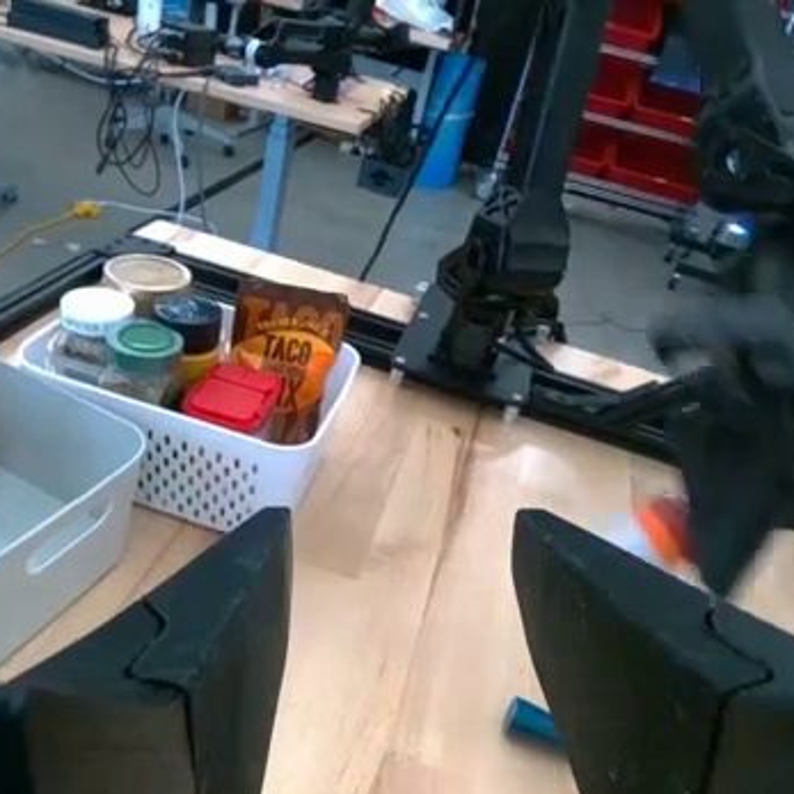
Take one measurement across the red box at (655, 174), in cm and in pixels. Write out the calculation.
Real span ≈ 29.2 cm
Opposite edges: (650, 194), (664, 141)
Apparent span = sqrt((664 - 650)^2 + (194 - 141)^2) = 55 px
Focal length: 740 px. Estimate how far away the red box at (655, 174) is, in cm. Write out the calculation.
Depth = focal length * real span / apparent span = 740 * 29.2 / 55 = 392.9 cm
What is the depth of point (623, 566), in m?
0.08
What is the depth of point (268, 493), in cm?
44.5
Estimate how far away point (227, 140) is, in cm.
383.7
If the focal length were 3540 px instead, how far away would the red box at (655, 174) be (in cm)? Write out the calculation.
Depth = focal length * real span / apparent span = 3540 * 29.2 / 55 = 1879.4 cm
